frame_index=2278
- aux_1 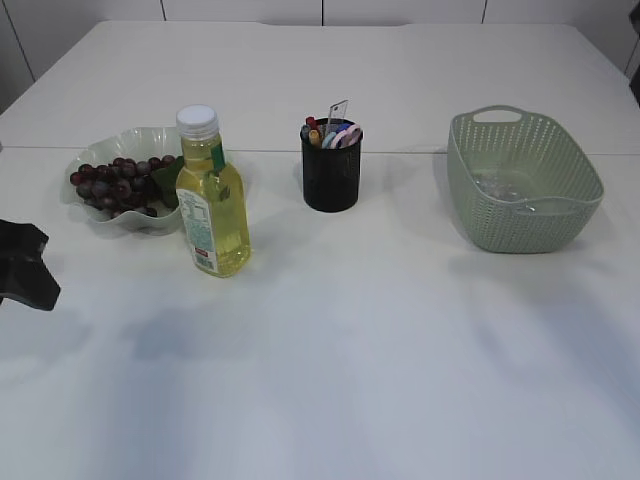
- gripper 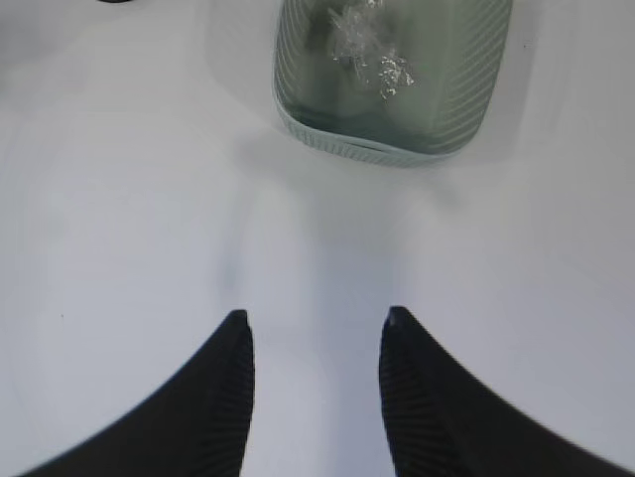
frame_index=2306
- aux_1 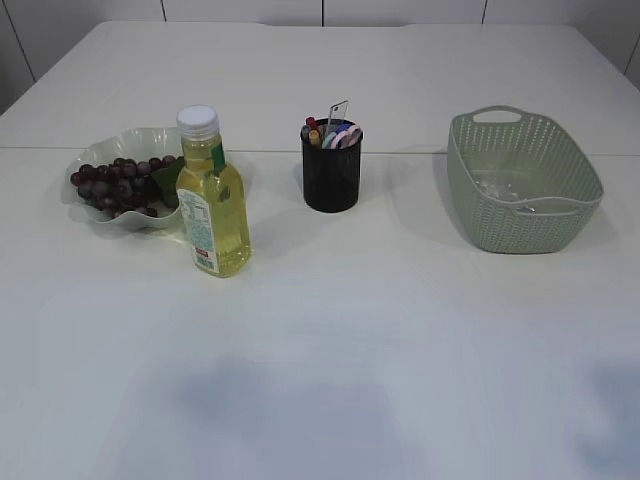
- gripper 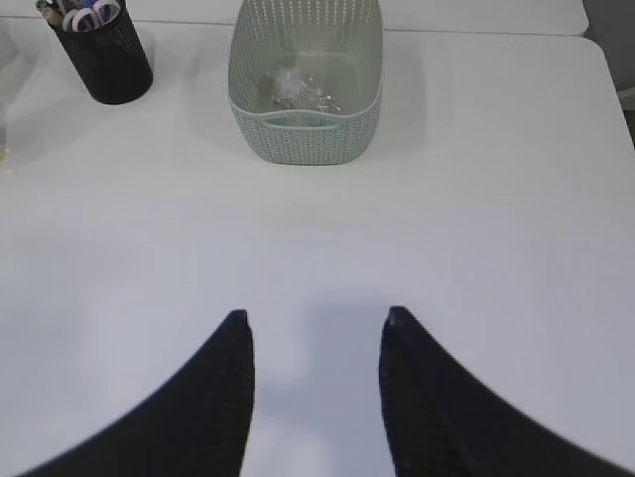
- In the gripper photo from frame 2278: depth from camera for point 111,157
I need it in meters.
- 0.403 m
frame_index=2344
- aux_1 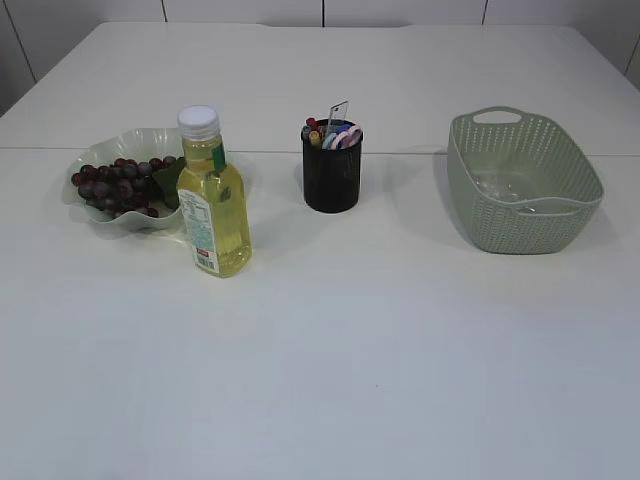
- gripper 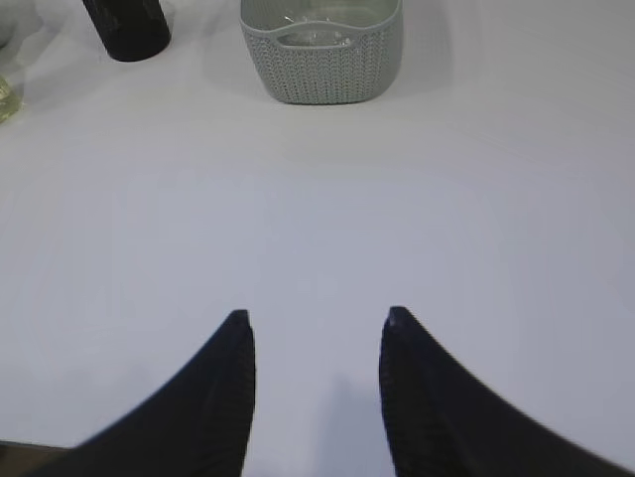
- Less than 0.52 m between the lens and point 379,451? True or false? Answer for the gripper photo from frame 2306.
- true
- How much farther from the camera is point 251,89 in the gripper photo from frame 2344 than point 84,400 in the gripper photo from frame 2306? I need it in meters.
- 0.117 m
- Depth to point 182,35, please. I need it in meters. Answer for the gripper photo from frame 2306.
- 0.647 m
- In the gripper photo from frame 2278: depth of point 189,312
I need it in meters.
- 0.391 m
